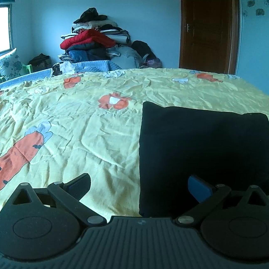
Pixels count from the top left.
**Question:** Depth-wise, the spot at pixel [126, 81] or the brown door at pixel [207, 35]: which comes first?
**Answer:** The spot at pixel [126, 81]

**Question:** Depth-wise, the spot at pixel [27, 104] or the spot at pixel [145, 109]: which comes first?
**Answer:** The spot at pixel [145, 109]

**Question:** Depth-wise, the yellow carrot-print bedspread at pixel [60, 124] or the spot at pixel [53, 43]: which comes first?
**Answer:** The yellow carrot-print bedspread at pixel [60, 124]

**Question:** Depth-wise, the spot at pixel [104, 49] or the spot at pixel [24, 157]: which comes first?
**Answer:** The spot at pixel [24, 157]

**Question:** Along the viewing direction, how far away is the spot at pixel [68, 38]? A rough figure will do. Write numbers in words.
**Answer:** Sixty-five inches

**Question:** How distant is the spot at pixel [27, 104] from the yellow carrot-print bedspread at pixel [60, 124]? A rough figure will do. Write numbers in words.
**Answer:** Ten inches

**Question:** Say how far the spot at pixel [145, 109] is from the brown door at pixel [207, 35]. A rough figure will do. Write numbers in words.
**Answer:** One hundred inches

